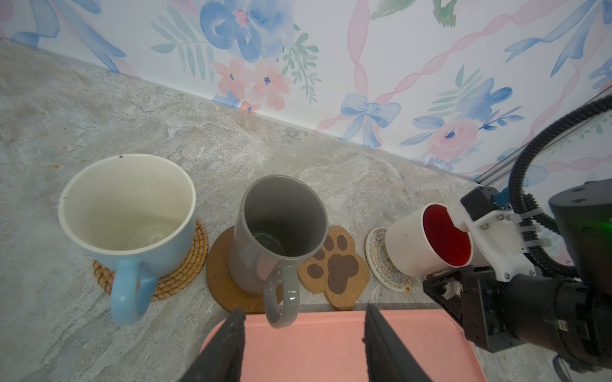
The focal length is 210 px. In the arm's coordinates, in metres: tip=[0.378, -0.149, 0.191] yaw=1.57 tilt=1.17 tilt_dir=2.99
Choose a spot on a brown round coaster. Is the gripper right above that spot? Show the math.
Brown round coaster: pixel (230, 296)
Going straight down, the gripper lands at: (238, 356)
Offset right in the image ≈ -0.019 m
Offset up in the image ≈ 0.051 m
Image right, in the arm's axes = (cos(yaw), sin(yaw)) = (cos(1.57), sin(1.57)) = (0.001, 1.000)
Image up, in the arm's axes = (-sin(yaw), cos(yaw)) = (-1.000, 0.001)
Move = offset right * image right + offset up * image up = -0.019 * (0.001, 1.000) + 0.051 * (-1.000, 0.001) = (-0.051, -0.019) m
Target = tip + move = (0.378, -0.149) + (-0.051, -0.019) = (0.327, -0.168) m
Length of the move = sqrt((-0.051)^2 + (-0.019)^2) = 0.054 m
Lined up (within 0.02 m)? 0.054 >= 0.02, so no
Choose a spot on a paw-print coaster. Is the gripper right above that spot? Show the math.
Paw-print coaster: pixel (334, 273)
Going straight down, the gripper lands at: (238, 356)
Offset right in the image ≈ 0.119 m
Offset up in the image ≈ 0.094 m
Image right, in the arm's axes = (cos(yaw), sin(yaw)) = (cos(1.57), sin(1.57)) = (0.001, 1.000)
Image up, in the arm's axes = (-sin(yaw), cos(yaw)) = (-1.000, 0.001)
Move = offset right * image right + offset up * image up = 0.119 * (0.001, 1.000) + 0.094 * (-1.000, 0.001) = (-0.094, 0.119) m
Target = tip + move = (0.378, -0.149) + (-0.094, 0.119) = (0.284, -0.030) m
Length of the move = sqrt((-0.094)^2 + 0.119^2) = 0.152 m
Lined up (within 0.02 m)? 0.152 >= 0.02, so no
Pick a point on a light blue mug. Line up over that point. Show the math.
Light blue mug: pixel (126, 207)
Going straight down, the gripper lands at: (238, 356)
Offset right in the image ≈ -0.132 m
Offset up in the image ≈ 0.102 m
Image right, in the arm's axes = (cos(yaw), sin(yaw)) = (cos(1.57), sin(1.57)) = (0.001, 1.000)
Image up, in the arm's axes = (-sin(yaw), cos(yaw)) = (-1.000, 0.001)
Move = offset right * image right + offset up * image up = -0.132 * (0.001, 1.000) + 0.102 * (-1.000, 0.001) = (-0.102, -0.132) m
Target = tip + move = (0.378, -0.149) + (-0.102, -0.132) = (0.276, -0.281) m
Length of the move = sqrt((-0.102)^2 + (-0.132)^2) = 0.167 m
Lined up to begin with (within 0.02 m)? 0.167 >= 0.02, so no
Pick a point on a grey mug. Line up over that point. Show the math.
Grey mug: pixel (281, 222)
Going straight down, the gripper lands at: (238, 356)
Offset right in the image ≈ 0.021 m
Offset up in the image ≈ 0.122 m
Image right, in the arm's axes = (cos(yaw), sin(yaw)) = (cos(1.57), sin(1.57)) = (0.001, 1.000)
Image up, in the arm's axes = (-sin(yaw), cos(yaw)) = (-1.000, 0.001)
Move = offset right * image right + offset up * image up = 0.021 * (0.001, 1.000) + 0.122 * (-1.000, 0.001) = (-0.122, 0.021) m
Target = tip + move = (0.378, -0.149) + (-0.122, 0.021) = (0.256, -0.128) m
Length of the move = sqrt((-0.122)^2 + 0.021^2) = 0.124 m
Lined up to begin with (within 0.02 m)? 0.124 >= 0.02, so no
